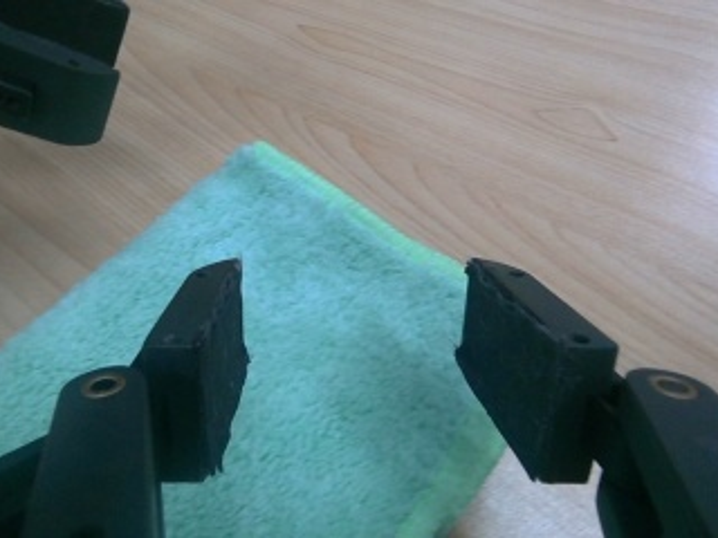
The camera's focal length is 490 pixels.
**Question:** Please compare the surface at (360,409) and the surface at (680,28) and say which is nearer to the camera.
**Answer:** The surface at (360,409).

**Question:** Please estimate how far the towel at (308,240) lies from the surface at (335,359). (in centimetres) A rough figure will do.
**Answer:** 4 centimetres.

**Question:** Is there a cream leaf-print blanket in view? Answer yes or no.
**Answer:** No.

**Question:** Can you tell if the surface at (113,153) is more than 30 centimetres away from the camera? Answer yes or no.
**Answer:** No.

